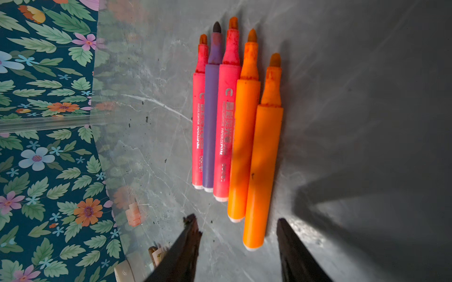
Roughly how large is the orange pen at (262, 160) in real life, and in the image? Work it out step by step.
Actual span ≈ 12.1 cm
Opposite edges: (251, 250), (277, 53)
Apparent span = √((277 - 251)² + (250 - 53)²) = 199 px
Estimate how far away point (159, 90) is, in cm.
20.3
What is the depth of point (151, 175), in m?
0.278
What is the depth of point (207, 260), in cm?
19.1
